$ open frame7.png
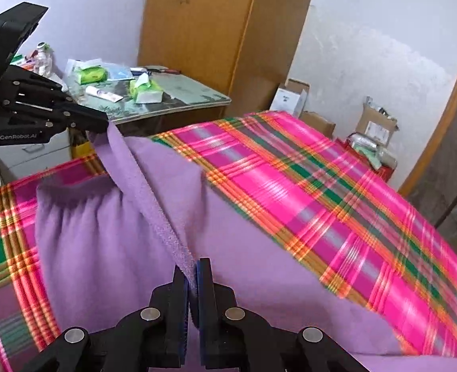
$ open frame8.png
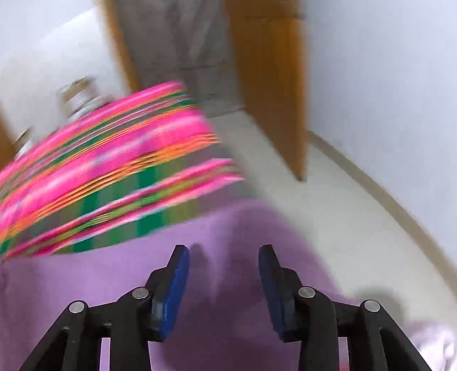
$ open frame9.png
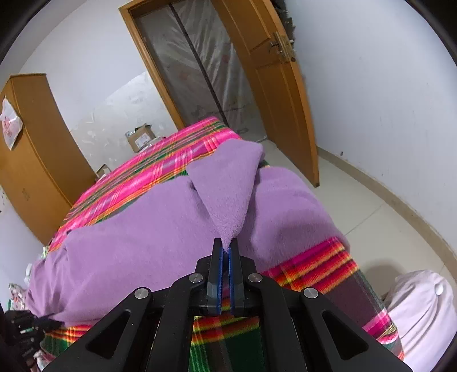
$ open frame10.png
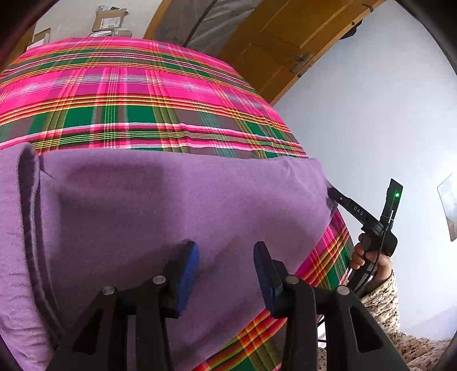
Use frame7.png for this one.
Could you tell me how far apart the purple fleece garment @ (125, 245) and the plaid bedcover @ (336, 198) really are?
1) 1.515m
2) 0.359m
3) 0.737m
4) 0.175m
2) 0.359m
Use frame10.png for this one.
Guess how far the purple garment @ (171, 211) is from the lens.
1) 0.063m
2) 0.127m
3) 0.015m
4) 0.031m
2) 0.127m
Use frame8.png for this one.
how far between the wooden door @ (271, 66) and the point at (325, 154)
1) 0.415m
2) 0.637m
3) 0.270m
2) 0.637m
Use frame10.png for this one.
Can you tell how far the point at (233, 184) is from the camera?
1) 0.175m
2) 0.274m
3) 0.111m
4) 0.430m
1) 0.175m
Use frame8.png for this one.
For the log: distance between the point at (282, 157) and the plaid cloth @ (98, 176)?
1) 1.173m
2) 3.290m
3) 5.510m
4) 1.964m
1) 1.173m
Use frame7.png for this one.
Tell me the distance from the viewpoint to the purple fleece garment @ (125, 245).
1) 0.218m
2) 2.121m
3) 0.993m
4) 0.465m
1) 0.218m
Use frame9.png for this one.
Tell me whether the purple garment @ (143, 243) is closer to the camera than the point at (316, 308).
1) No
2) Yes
1) No
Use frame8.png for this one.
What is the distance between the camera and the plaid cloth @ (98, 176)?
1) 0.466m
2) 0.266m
2) 0.266m
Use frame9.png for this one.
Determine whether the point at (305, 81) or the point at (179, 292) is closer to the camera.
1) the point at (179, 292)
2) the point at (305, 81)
1) the point at (179, 292)
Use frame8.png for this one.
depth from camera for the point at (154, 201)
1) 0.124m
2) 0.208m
2) 0.208m
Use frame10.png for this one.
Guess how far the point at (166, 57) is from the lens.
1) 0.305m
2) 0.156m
1) 0.305m
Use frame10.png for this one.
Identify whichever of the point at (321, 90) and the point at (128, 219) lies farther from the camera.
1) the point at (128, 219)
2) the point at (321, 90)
2) the point at (321, 90)
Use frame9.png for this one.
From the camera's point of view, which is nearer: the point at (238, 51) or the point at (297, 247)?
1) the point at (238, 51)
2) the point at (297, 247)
2) the point at (297, 247)
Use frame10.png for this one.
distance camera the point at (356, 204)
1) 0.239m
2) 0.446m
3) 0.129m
1) 0.239m
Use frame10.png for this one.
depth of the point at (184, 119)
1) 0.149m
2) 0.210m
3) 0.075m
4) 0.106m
2) 0.210m
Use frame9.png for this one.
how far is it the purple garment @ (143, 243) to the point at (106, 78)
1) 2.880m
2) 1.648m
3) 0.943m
2) 1.648m
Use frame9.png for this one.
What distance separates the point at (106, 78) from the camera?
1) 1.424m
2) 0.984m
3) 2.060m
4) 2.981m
2) 0.984m
